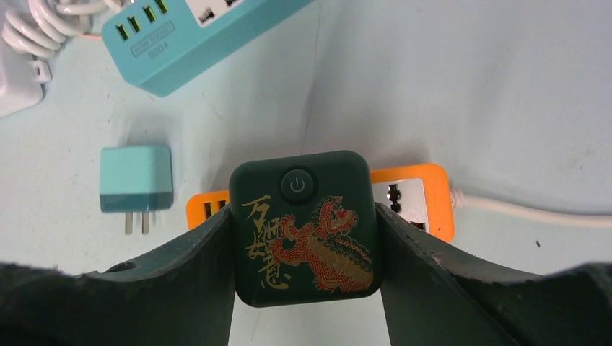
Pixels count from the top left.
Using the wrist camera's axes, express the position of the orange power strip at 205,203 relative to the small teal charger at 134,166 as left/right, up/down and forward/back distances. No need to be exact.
Right by 0.05 meters, then down by 0.02 meters, then back by 0.02 meters.
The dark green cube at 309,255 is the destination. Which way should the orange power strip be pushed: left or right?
Right.
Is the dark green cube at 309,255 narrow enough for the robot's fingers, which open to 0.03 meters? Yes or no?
No.
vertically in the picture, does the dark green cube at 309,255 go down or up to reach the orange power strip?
Up.
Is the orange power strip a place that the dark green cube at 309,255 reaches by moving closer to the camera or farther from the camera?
Farther.
